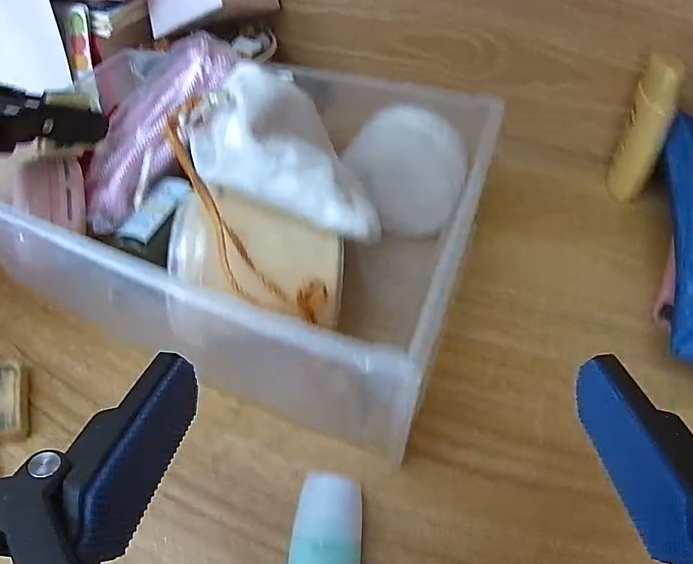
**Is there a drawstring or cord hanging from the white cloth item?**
Yes, there is.

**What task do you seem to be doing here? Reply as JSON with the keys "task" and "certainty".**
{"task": "picking up or putting away small items on a wooden surface, perhaps using the storage bin", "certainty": "low"}

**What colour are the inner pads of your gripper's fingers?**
Dark blue.

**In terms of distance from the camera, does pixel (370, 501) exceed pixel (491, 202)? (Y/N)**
N

